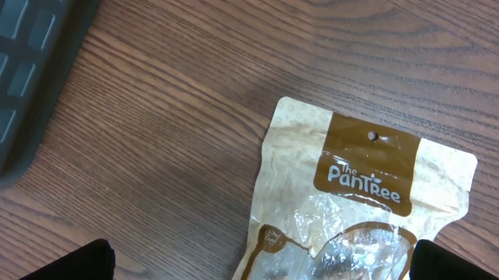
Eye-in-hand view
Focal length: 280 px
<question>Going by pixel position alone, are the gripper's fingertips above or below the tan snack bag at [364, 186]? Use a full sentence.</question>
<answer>The gripper's fingertips appear below the tan snack bag at [364, 186] in the image.</answer>
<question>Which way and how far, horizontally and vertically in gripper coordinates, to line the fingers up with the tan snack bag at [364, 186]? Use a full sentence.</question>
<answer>To line the gripper up with the tan snack bag at [364, 186] in its own frame, it should move 75mm right and 34mm down.</answer>
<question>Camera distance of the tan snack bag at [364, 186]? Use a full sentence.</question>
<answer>In camera coordinates, the tan snack bag at [364, 186] has a depth of 198mm.</answer>
